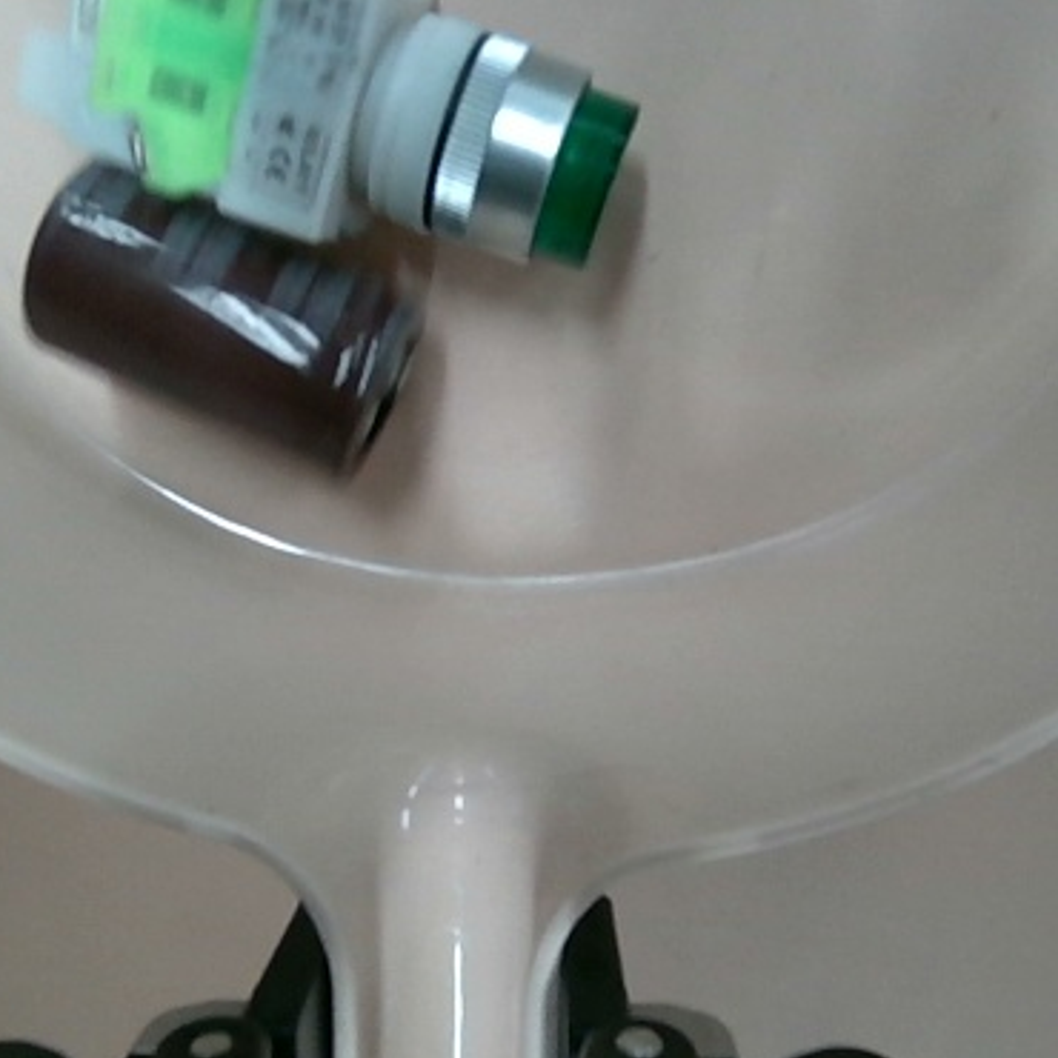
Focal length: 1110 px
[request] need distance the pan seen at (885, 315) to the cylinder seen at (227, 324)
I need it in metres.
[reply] approximately 0.106 m
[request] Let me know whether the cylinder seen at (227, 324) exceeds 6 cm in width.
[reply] no
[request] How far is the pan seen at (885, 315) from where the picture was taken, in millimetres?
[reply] approximately 181 mm
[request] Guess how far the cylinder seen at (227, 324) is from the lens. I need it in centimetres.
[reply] approximately 17.5 cm
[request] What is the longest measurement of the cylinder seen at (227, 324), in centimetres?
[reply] approximately 6.0 cm
